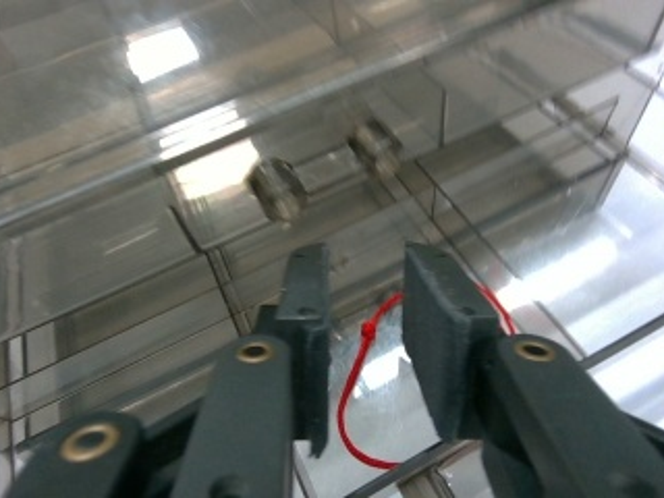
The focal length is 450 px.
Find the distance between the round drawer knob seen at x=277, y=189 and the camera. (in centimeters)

10.1 cm

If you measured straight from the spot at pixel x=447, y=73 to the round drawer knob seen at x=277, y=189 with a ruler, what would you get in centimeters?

4.8 cm

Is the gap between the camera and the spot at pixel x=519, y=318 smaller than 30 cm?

Yes

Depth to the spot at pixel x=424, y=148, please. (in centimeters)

12.1 cm

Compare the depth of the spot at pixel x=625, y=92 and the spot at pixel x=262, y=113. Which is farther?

The spot at pixel x=625, y=92

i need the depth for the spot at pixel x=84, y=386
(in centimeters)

16.5 cm

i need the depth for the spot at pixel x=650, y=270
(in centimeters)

17.3 cm

